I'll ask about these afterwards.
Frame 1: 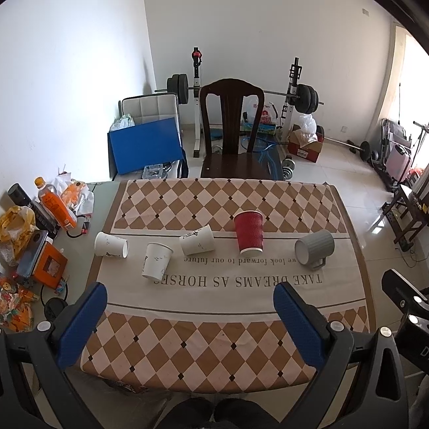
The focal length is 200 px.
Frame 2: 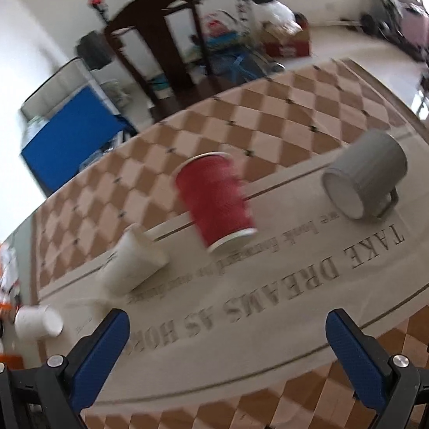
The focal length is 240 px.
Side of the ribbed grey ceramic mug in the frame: right.
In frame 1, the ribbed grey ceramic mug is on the right.
